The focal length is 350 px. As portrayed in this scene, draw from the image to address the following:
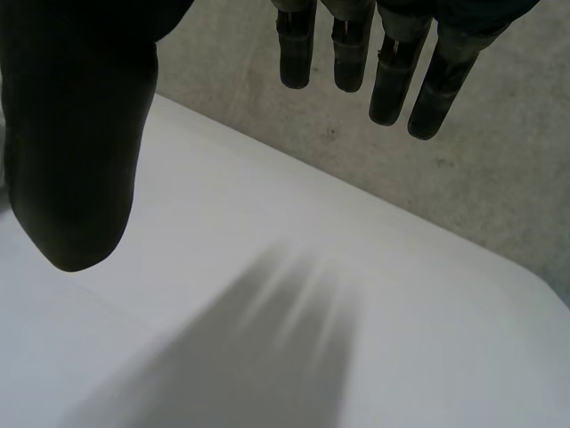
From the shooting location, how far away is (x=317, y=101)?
65.7 cm

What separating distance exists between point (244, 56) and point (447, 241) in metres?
0.504

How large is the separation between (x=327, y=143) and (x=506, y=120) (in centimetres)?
29.9

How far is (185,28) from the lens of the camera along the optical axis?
0.700 metres

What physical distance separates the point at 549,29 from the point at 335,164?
38.2cm

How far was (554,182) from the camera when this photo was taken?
57.1 cm

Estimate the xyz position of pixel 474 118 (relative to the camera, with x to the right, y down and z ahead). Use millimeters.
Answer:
(322, -156, 584)

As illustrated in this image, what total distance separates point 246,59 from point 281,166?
0.230 m

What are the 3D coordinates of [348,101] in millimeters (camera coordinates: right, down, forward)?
(122, -200, 640)

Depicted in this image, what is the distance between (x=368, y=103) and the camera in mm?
629

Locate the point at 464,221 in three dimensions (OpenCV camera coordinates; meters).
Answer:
(0.330, 0.019, 0.631)

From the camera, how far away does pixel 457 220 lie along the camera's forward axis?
63.4 centimetres

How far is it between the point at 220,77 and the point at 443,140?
440mm

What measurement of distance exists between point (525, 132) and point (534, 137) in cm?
1.7

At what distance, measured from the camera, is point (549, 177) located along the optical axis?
1.875ft

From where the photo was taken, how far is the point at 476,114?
1.907 feet

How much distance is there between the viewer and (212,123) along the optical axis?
0.682 metres

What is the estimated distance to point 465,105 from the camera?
583 mm
